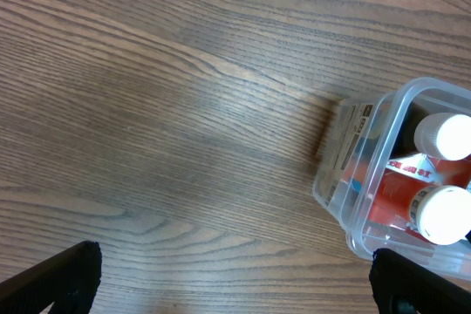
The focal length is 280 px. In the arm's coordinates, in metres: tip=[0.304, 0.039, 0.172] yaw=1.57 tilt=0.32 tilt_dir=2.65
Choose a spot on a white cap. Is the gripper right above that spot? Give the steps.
White cap: pixel (447, 132)
Where the gripper would land: (204, 160)
Offset right in the image ≈ 0.144 m
Offset up in the image ≈ 0.037 m
Image right, in the arm's axes = (cos(yaw), sin(yaw)) = (cos(1.57), sin(1.57)) = (0.001, 1.000)
Image up, in the arm's axes = (-sin(yaw), cos(yaw)) = (-1.000, 0.001)
Move = offset right × image right + offset up × image up = 0.144 × (0.001, 1.000) + 0.037 × (-1.000, 0.001) = (-0.037, 0.144) m
Target = tip + move = (0.304, 0.039) + (-0.037, 0.144) = (0.267, 0.183) m
Length of the move = √((-0.037)² + 0.144²) = 0.149 m
Lined up (within 0.02 m)? 0.149 ≥ 0.02, so no
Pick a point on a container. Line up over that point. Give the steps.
Container: pixel (362, 134)
Where the gripper would land: (204, 160)
Offset right in the image ≈ 0.117 m
Offset up in the image ≈ 0.031 m
Image right, in the arm's axes = (cos(yaw), sin(yaw)) = (cos(1.57), sin(1.57)) = (0.001, 1.000)
Image up, in the arm's axes = (-sin(yaw), cos(yaw)) = (-1.000, 0.001)
Move = offset right × image right + offset up × image up = 0.117 × (0.001, 1.000) + 0.031 × (-1.000, 0.001) = (-0.031, 0.117) m
Target = tip + move = (0.304, 0.039) + (-0.031, 0.117) = (0.273, 0.156) m
Length of the move = √((-0.031)² + 0.117²) = 0.121 m
Already lined up (within 0.02 m)? 0.121 ≥ 0.02, so no
